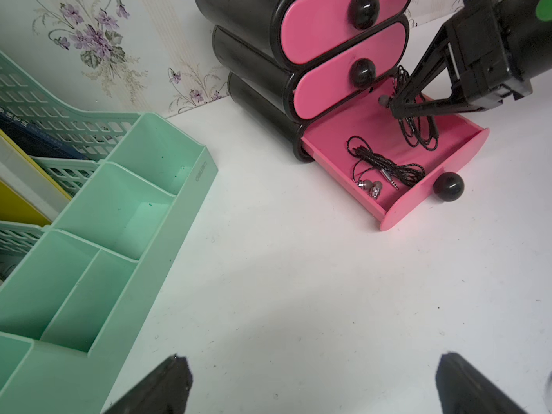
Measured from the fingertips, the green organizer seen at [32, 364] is 21.3 centimeters away.
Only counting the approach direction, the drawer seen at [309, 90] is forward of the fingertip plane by 25.1 centimeters.
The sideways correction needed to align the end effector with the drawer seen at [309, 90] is 0.5 centimeters to the left.
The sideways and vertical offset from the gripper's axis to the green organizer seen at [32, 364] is 19.1 centimeters to the left and 7.6 centimeters down.
